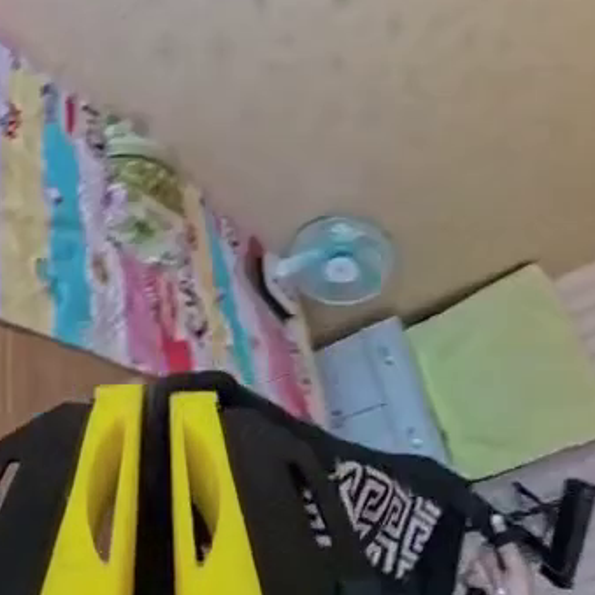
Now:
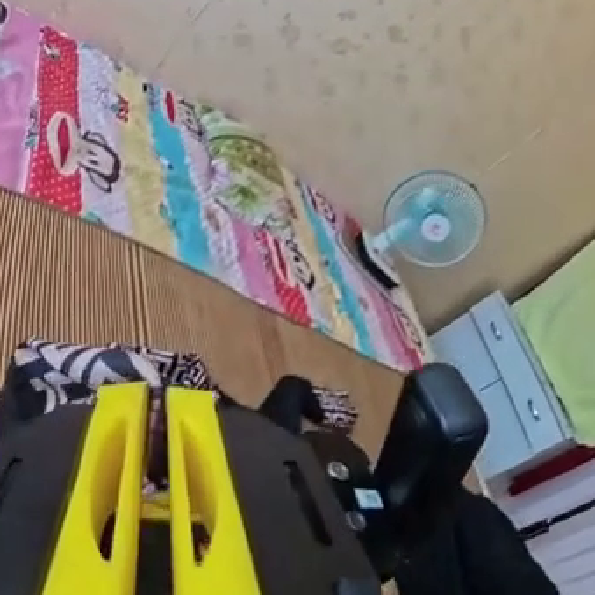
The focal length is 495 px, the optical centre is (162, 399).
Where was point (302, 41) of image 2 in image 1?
[231, 57]
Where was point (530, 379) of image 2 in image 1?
[415, 408]
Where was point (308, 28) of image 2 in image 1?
[239, 44]
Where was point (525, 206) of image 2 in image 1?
[437, 242]
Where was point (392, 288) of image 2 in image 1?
[288, 321]
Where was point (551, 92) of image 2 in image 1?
[489, 139]
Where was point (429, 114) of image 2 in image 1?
[354, 148]
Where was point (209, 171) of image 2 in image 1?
[105, 199]
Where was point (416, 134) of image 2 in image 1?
[337, 165]
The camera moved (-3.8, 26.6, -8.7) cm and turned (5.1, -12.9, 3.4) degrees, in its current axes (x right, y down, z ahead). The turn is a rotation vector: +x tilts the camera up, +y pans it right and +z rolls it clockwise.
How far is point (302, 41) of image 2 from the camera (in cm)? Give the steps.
Match in image 1: (231, 57)
Lens distortion: too large to triangulate
Depth by eye ≈ 130.5 cm
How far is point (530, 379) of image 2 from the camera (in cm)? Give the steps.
Match in image 1: (415, 408)
Lens distortion: too large to triangulate
Depth by eye ≈ 217.2 cm
